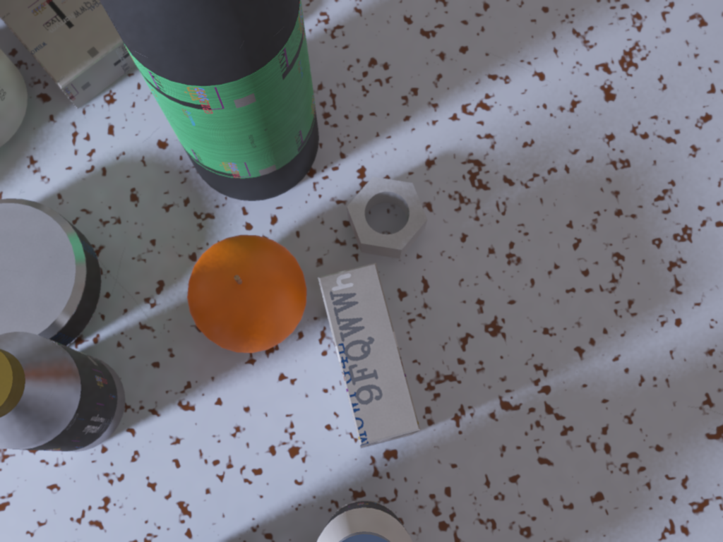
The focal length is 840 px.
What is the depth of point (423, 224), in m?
0.458
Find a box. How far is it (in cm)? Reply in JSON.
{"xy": [368, 356], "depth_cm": 39.2}
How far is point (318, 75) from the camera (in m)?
0.499
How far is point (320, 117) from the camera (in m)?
0.493
